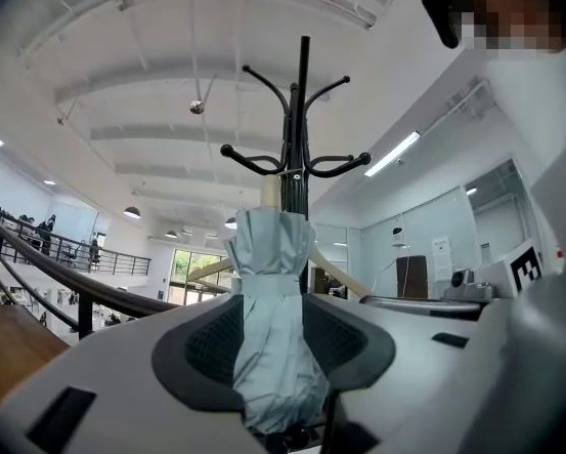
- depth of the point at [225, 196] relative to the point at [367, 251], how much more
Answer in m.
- The point at [225, 196] sits 1.09 m further back.
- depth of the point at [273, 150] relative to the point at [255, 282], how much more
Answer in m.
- The point at [273, 150] sits 2.98 m further back.
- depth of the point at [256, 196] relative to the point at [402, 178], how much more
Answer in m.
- The point at [256, 196] sits 2.36 m further back.
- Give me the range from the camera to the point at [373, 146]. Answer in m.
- Its depth is about 1.09 m.
